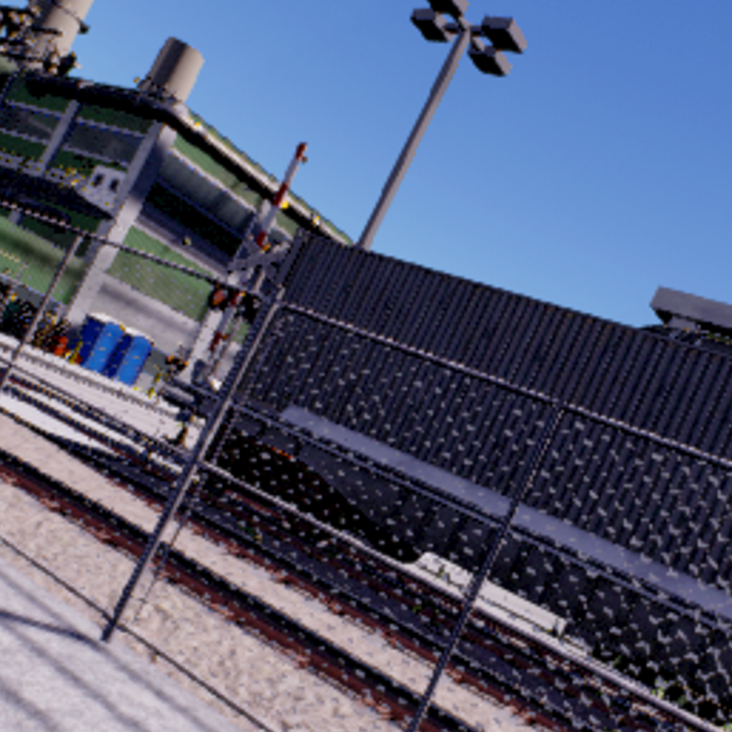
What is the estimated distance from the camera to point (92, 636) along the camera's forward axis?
18.1ft

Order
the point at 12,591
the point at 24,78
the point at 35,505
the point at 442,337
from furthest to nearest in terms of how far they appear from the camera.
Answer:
the point at 24,78
the point at 442,337
the point at 35,505
the point at 12,591

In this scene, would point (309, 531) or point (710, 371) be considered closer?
point (710, 371)

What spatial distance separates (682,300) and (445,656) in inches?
1036

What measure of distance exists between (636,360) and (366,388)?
3750 mm

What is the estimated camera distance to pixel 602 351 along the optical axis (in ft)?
34.1

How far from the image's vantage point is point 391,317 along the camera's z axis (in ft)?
40.9

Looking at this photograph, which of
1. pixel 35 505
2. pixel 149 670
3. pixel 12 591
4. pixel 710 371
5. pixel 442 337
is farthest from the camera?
pixel 442 337

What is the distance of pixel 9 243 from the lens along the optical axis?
49354 mm

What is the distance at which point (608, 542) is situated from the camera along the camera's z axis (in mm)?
9412

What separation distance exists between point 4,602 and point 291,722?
1.79 meters

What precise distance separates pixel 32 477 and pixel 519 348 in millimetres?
5523

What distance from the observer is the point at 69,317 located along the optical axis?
52.2 metres

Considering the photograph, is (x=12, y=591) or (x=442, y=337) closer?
(x=12, y=591)

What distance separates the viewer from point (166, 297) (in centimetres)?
5620

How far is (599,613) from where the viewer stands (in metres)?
9.15

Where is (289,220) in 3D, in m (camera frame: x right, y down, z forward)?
(-4.22, -8.92, 60.98)

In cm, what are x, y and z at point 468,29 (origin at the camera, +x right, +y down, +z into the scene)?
(213, -636, 1806)

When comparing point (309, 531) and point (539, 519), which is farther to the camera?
point (309, 531)

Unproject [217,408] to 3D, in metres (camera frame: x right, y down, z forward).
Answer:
(-0.80, 0.28, 5.55)

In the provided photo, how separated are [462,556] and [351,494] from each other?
1890 mm

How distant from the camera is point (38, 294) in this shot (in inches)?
2012

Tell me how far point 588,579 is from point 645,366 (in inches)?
98.7
